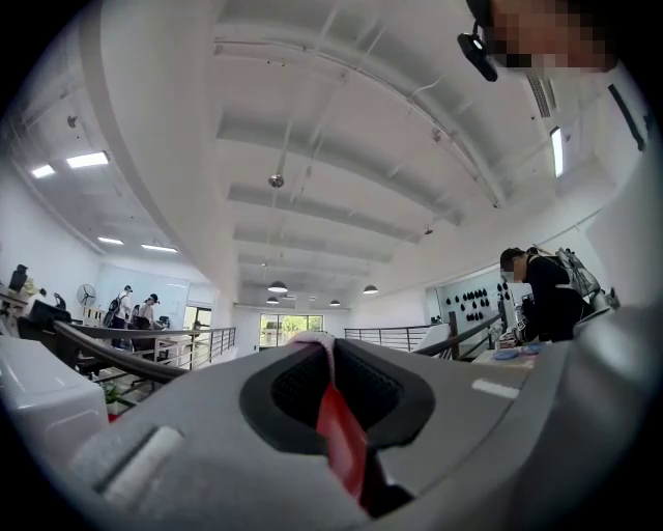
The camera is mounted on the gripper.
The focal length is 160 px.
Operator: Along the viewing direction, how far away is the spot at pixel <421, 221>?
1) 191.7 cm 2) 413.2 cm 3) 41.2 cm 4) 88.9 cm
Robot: 2
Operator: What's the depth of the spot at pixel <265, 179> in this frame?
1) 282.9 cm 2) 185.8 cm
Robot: 1
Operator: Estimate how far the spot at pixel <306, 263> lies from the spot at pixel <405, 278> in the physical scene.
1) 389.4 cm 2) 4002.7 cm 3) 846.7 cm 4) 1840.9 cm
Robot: 1
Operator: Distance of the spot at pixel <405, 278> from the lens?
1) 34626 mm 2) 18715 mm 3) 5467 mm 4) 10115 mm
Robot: 3
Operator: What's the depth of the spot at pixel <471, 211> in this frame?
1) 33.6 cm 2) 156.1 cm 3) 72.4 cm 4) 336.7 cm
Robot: 4
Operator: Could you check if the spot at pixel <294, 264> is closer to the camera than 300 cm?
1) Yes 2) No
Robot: 2
